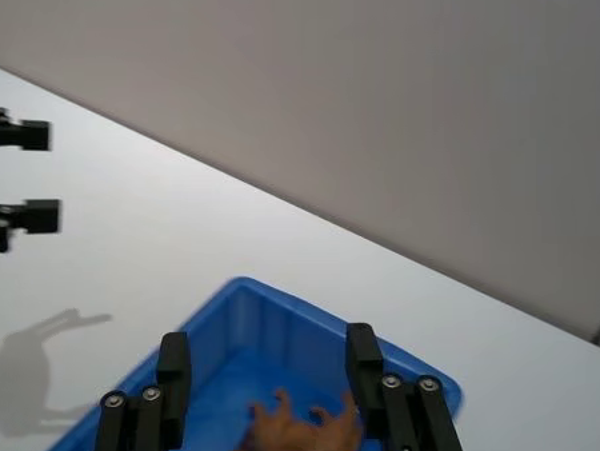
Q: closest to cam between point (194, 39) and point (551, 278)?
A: Point (551, 278).
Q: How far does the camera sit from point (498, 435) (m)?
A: 0.393 m.
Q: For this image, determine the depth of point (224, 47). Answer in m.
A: 0.553 m.
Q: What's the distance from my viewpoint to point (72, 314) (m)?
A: 0.442 m.
